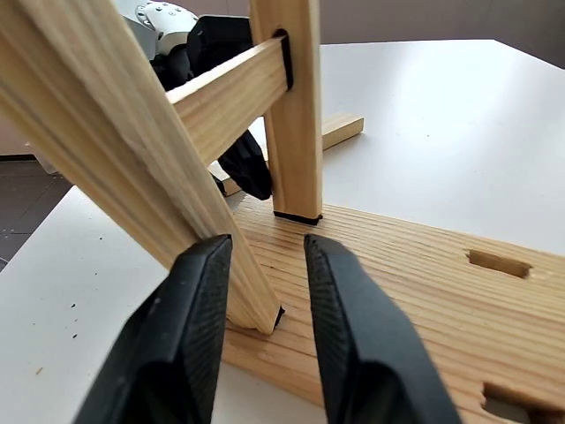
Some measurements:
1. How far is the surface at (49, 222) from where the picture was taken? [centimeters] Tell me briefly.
Seen from the camera, the surface at (49, 222) lies at a depth of 25.3 centimeters.
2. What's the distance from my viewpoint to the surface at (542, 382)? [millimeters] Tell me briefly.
From where the picture was taken, the surface at (542, 382) is about 120 millimeters away.
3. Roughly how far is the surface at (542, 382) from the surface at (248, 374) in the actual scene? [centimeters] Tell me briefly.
distance from the surface at (542, 382) to the surface at (248, 374) is roughly 13.8 centimeters
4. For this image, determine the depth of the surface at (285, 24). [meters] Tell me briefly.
From where the picture was taken, the surface at (285, 24) is about 0.141 meters away.
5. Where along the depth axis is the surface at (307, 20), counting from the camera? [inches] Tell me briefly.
Along the camera's viewing axis, the surface at (307, 20) is 5.4 inches out.
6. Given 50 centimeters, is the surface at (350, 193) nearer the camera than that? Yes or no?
yes
